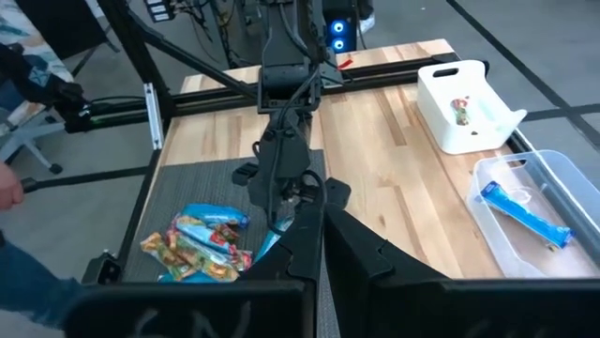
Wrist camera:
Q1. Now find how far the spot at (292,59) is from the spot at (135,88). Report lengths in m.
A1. 2.54 m

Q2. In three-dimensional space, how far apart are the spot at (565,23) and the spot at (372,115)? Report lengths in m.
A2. 2.74 m

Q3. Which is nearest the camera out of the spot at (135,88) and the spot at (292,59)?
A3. the spot at (292,59)

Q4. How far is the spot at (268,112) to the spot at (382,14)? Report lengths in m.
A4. 2.94 m

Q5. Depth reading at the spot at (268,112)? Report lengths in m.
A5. 0.40 m

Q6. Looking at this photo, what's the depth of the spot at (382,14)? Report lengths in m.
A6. 2.86 m

